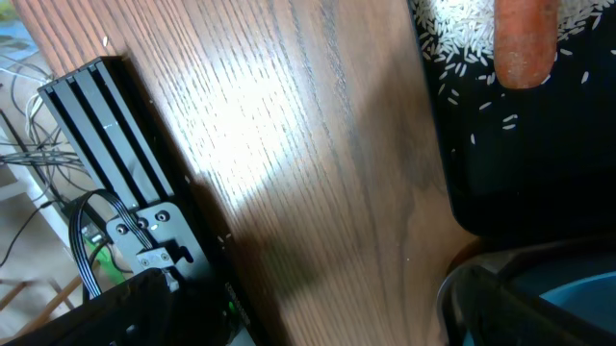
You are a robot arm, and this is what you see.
**Fill the blank with left or right so the sentence is correct for the camera view: 'The gripper is not to the ___ of the orange carrot.'
1. left 2. right**
2

**If this photo were rotated a quarter turn anticlockwise, which part would the black tray at pixel (531, 185) end up in, bottom or top?
1. top 2. bottom**
1

**Which edge of the orange carrot, left or right as the camera sees it, should a person grab to hold it at the end farthest from the gripper?
1. right 2. left**
1

